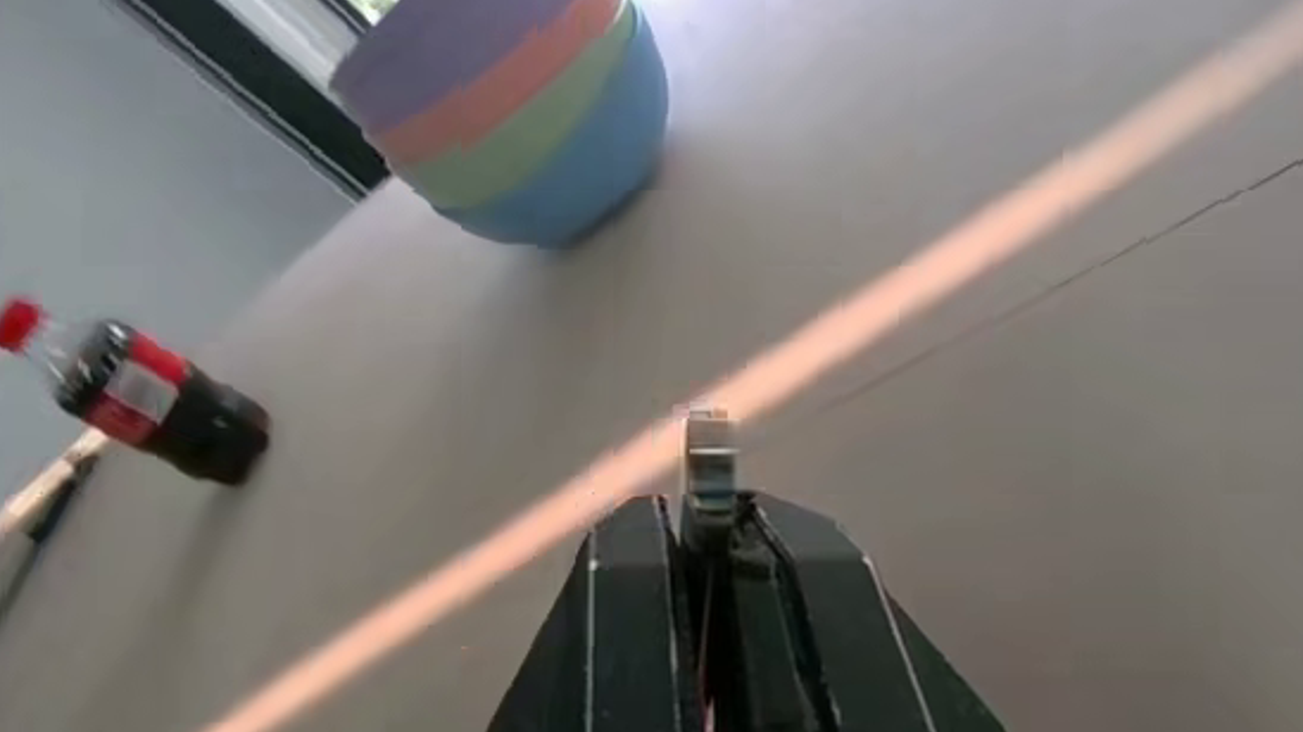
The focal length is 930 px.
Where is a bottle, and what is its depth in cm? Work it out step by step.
Pixel: (115, 374)
Edges: (102, 432), (154, 341)
Size in the image = √((154 − 102)² + (432 − 341)²) = 105 px
True size ≈ 5.7 cm
Depth = focal length × true size / size in the image = 930 × 5.7 / 105 = 50.5 cm
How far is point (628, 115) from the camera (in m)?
0.374
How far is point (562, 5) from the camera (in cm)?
34.9
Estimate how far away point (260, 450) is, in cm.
54.8
